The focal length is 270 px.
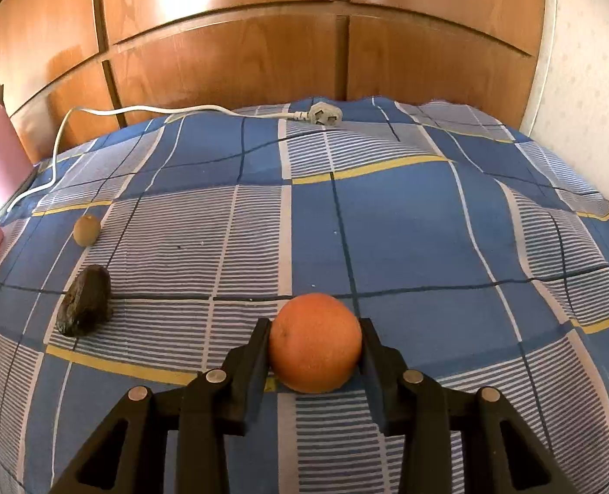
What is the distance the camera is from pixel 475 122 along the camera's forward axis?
1.058 feet

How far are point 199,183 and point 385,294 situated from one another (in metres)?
0.18

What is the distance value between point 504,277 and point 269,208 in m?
0.17

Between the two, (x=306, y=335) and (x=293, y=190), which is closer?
(x=306, y=335)

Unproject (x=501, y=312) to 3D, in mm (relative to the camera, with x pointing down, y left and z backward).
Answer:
(38, -115, -122)

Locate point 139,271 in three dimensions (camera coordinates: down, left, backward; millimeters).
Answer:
(16, 110, -153)

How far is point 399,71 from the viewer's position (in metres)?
0.33

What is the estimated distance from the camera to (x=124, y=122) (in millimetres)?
363

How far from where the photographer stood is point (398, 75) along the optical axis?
1.106ft

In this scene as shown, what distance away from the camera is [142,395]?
0.202 ft

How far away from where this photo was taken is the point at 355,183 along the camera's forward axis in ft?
0.65

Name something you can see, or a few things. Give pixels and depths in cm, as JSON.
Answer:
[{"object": "wooden panels", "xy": [233, 56], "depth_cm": 31.0}, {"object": "small tan round fruit", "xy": [87, 230], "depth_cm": 16.4}, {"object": "blue checked bedspread", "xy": [428, 220], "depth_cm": 17.4}, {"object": "dark wrinkled fruit", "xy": [86, 301], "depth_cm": 10.5}]

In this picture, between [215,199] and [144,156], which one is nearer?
[215,199]

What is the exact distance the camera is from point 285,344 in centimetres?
9.3

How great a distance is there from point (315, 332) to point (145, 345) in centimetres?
9.4

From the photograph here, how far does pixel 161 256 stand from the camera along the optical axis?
161 millimetres

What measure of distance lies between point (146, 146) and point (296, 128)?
203 millimetres

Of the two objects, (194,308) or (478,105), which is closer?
(194,308)
